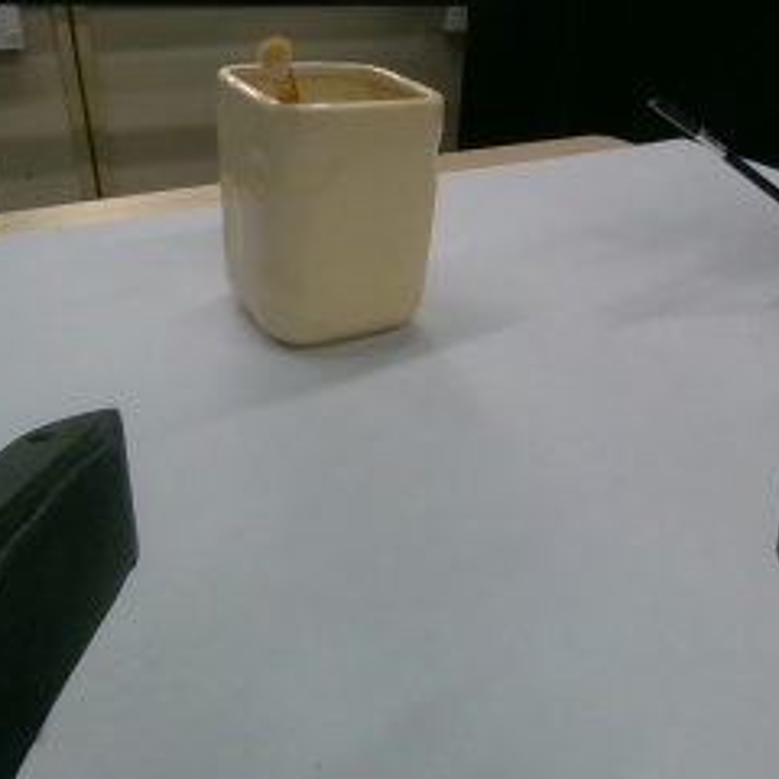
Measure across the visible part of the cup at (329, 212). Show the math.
Actual span ≈ 13.3 cm
Opposite edges: (329, 66), (329, 339)
Apparent span = 339 − 66 = 273 px
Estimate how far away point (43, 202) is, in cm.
140.0
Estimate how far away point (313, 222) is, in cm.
29.0
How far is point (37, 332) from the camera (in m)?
0.326
